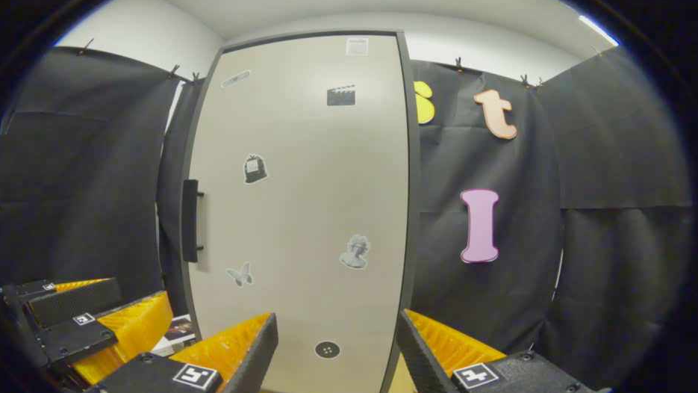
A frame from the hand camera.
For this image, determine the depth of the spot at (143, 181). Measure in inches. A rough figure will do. 28 inches.
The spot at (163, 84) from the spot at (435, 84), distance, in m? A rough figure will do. 1.24 metres.
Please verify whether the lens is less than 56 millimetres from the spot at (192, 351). Nope.
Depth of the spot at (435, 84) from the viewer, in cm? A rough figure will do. 88 centimetres.
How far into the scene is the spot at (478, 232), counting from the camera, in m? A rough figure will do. 0.73 metres.
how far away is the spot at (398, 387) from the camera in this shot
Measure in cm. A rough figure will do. 43 centimetres.
